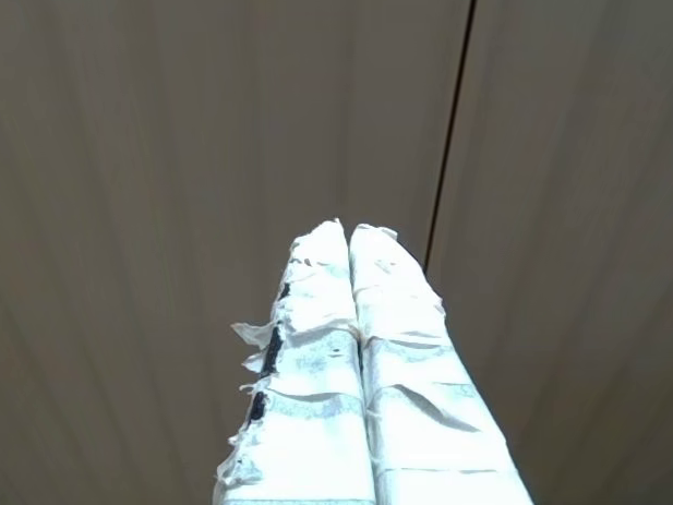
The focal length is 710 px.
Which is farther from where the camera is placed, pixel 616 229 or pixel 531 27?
pixel 616 229

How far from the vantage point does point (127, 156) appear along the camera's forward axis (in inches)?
15.34

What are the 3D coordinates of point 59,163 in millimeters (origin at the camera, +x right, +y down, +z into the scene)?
(-157, -51, 394)

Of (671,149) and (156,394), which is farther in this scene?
(156,394)

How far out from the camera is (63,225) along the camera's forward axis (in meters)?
0.434

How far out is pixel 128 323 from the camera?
0.511 metres

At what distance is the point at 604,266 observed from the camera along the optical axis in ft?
1.469

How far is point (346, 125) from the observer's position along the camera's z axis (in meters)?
0.372

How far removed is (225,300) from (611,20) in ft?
0.942

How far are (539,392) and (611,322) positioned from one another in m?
0.096

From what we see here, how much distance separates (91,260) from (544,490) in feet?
1.583

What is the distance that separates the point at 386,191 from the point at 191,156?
0.363ft

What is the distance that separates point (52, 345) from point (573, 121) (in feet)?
1.316

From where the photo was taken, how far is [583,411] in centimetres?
57.6

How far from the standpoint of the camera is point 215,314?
1.635 feet

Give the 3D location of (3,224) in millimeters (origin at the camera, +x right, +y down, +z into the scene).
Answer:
(-210, -18, 435)

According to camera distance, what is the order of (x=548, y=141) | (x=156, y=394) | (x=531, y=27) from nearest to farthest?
(x=531, y=27)
(x=548, y=141)
(x=156, y=394)

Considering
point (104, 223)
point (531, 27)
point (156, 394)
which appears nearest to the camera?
point (531, 27)

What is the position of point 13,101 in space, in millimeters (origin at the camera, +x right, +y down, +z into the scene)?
(-169, -78, 362)

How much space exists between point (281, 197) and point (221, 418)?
271 mm

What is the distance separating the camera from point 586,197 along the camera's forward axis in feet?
1.335

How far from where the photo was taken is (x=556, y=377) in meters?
0.541

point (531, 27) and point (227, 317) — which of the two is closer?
point (531, 27)
